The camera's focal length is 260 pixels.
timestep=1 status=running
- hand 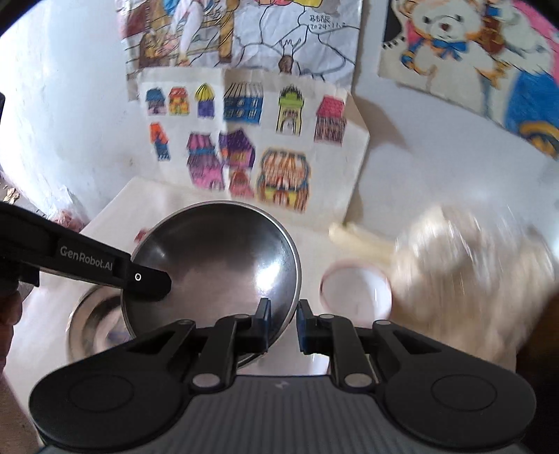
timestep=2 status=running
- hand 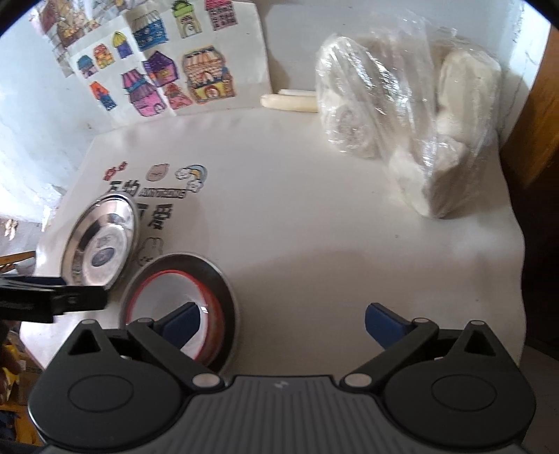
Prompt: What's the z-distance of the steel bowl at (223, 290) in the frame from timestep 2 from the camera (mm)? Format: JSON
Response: {"value_mm": 192}

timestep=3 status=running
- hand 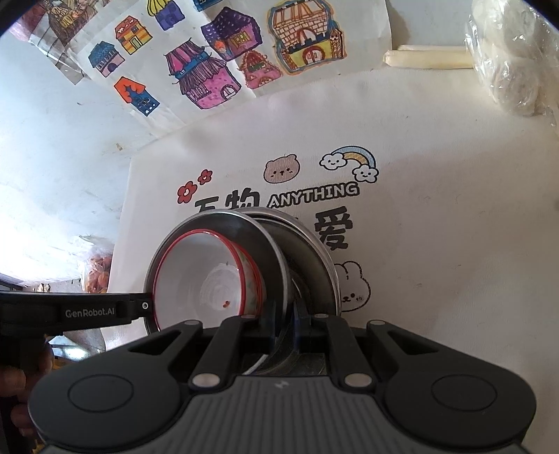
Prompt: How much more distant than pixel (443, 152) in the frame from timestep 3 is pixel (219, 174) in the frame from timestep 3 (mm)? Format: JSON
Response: {"value_mm": 92}

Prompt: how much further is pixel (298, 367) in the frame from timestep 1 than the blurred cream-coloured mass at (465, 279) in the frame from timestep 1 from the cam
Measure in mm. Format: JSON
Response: {"value_mm": 62}

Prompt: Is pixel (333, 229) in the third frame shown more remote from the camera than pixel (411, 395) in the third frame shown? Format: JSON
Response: {"value": true}

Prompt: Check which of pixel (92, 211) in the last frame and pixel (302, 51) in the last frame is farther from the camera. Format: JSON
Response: {"value": "pixel (92, 211) in the last frame"}

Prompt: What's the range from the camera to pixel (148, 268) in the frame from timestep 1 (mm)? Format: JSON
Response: {"value_mm": 149}

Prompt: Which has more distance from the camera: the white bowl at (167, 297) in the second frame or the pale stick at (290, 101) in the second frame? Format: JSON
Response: {"value": "pale stick"}

